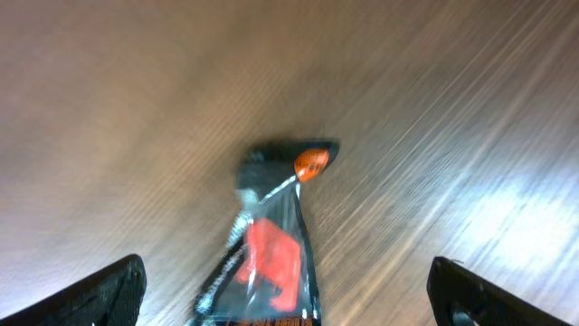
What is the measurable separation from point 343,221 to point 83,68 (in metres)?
0.198

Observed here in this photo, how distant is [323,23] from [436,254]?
171mm

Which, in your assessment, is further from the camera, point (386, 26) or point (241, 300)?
point (386, 26)

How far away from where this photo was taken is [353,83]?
0.646 feet

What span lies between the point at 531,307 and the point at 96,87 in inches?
9.24

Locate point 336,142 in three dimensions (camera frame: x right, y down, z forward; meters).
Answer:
(0.032, -0.013, 0.193)

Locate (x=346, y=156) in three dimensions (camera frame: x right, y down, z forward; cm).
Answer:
(3.9, -0.4, 19.3)

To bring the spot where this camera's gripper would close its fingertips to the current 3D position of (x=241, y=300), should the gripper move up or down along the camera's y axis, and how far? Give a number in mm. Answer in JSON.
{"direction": "down", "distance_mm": 50}

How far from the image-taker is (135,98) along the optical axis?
19.2 cm

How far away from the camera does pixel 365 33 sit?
0.200m

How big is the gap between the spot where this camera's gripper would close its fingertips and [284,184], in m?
0.096

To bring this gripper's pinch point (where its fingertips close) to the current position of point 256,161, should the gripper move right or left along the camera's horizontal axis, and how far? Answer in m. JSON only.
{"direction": "left", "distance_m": 0.019}

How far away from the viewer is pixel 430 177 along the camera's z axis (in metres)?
0.193

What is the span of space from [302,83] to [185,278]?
14.6 cm

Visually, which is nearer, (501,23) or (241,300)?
(241,300)

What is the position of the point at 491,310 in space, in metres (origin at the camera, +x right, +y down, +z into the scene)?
(0.047, 0.034, 0.067)

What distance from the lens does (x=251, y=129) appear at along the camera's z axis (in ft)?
0.632

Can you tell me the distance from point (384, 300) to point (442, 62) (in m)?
0.164

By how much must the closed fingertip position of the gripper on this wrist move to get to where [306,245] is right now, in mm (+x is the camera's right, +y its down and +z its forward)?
(13, 18, 92)

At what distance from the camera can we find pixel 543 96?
200 millimetres

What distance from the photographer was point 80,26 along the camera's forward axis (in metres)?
0.195

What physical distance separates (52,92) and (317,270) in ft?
0.680

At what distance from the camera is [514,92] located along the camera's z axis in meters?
0.200

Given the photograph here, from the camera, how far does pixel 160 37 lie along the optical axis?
196 millimetres
